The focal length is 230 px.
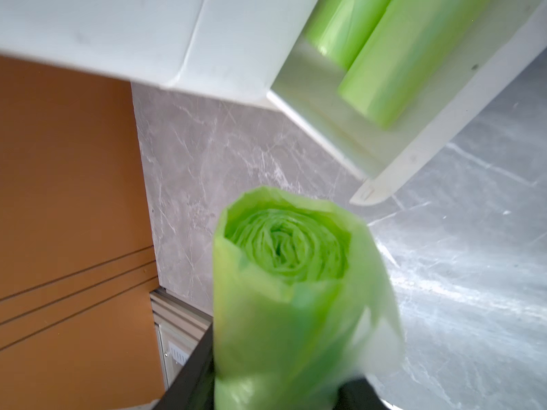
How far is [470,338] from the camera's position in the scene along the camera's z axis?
196 millimetres

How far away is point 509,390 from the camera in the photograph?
0.187 meters

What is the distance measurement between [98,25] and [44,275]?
0.491 metres

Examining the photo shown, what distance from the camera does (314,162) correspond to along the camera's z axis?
0.248 metres

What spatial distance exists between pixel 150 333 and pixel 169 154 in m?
0.430

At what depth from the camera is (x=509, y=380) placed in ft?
0.611

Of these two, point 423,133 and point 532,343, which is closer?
point 423,133

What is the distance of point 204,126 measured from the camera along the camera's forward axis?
33.8 cm

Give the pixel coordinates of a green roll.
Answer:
(289,291)

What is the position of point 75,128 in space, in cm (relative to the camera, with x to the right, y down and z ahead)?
(-35.3, -12.7, 40.3)

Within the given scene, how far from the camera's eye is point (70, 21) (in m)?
0.081

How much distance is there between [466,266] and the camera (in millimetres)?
188

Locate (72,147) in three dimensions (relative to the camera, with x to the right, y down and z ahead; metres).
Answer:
(-0.359, -0.095, 0.403)

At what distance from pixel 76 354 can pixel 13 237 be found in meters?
0.244

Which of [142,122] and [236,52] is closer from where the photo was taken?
[236,52]

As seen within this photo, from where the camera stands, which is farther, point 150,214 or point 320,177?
point 150,214

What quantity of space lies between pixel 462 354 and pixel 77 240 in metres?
0.583

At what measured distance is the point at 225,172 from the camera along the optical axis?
33.1cm
